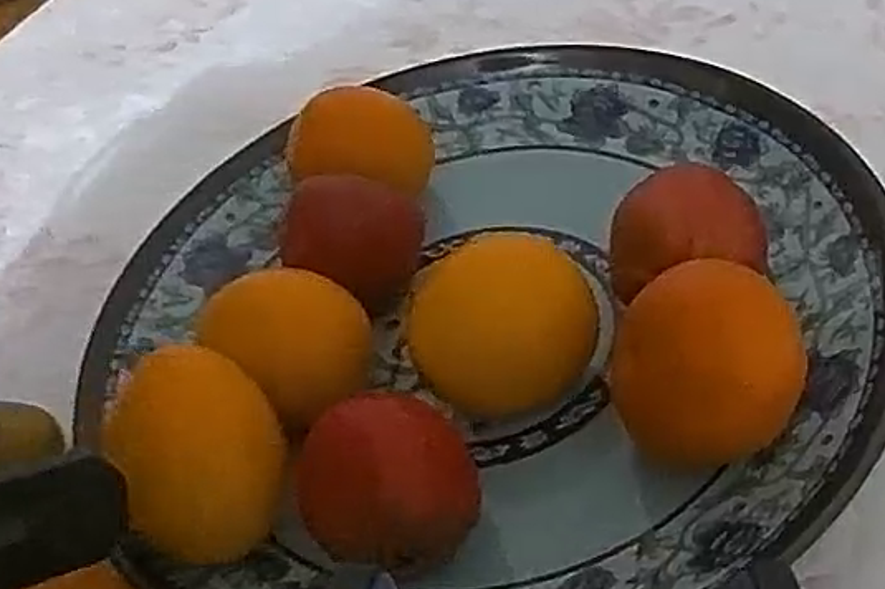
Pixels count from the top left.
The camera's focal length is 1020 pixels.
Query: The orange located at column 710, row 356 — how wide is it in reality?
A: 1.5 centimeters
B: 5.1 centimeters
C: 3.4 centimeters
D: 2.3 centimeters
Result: C
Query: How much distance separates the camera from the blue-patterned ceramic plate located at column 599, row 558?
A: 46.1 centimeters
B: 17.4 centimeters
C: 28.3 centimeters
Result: B
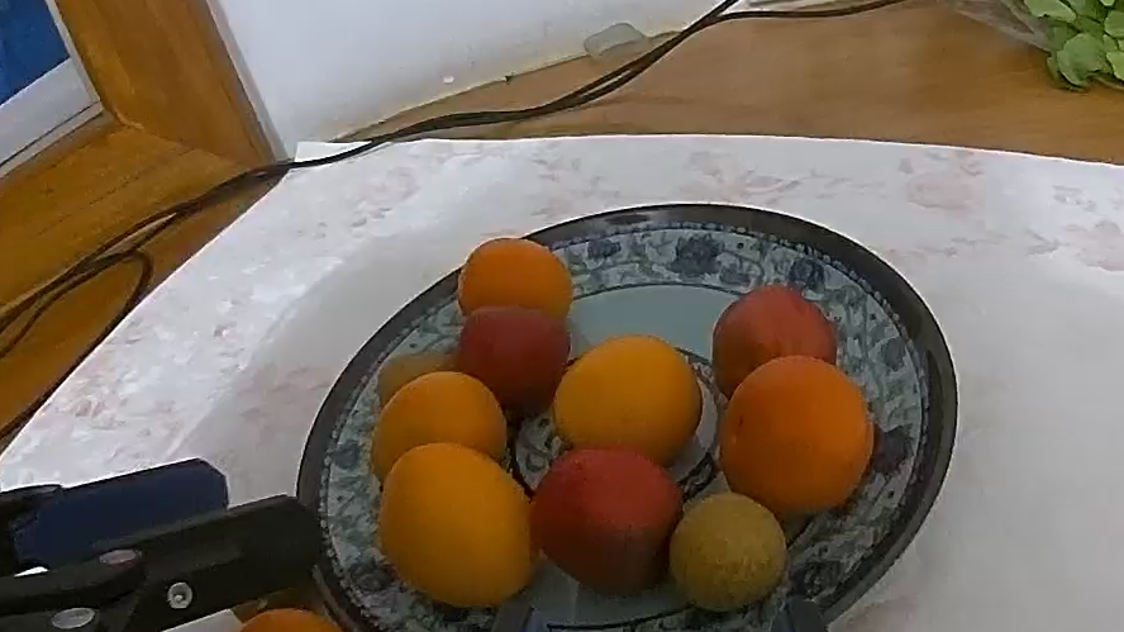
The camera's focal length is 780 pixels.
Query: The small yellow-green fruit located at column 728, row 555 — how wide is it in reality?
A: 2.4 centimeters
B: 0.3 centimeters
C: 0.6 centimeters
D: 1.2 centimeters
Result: A
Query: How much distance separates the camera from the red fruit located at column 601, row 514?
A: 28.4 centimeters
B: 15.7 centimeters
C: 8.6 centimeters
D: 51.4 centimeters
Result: B
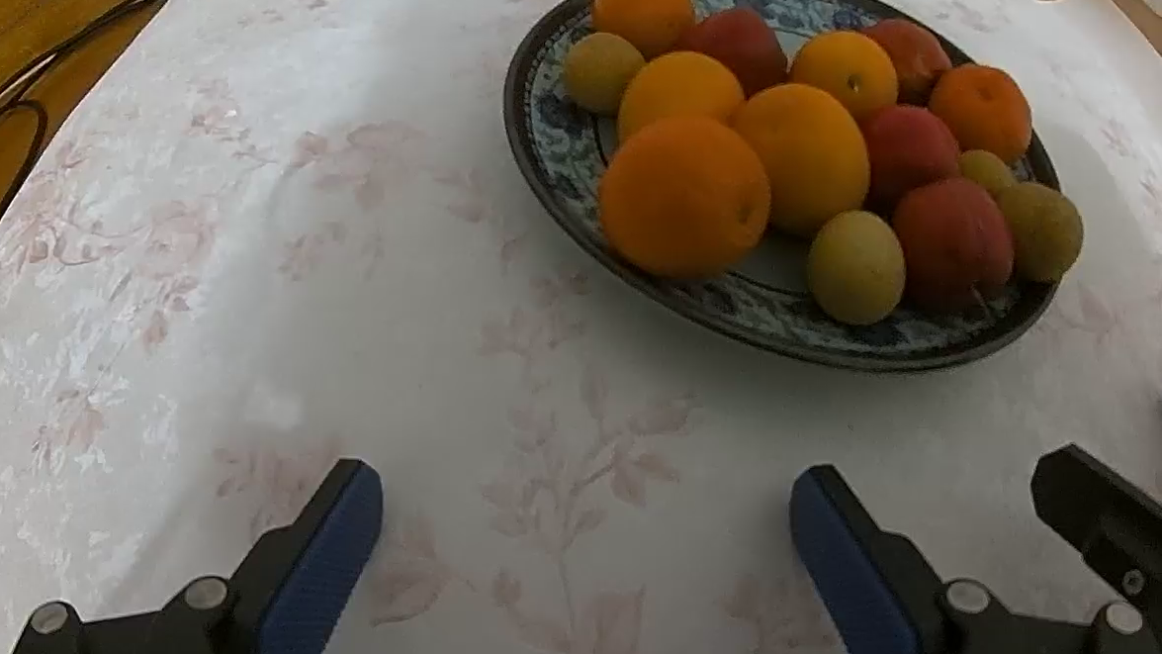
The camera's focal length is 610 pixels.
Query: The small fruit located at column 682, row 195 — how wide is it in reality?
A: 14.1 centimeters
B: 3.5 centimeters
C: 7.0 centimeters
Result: B
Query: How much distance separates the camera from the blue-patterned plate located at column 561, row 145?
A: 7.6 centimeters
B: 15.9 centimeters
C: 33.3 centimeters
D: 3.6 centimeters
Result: B
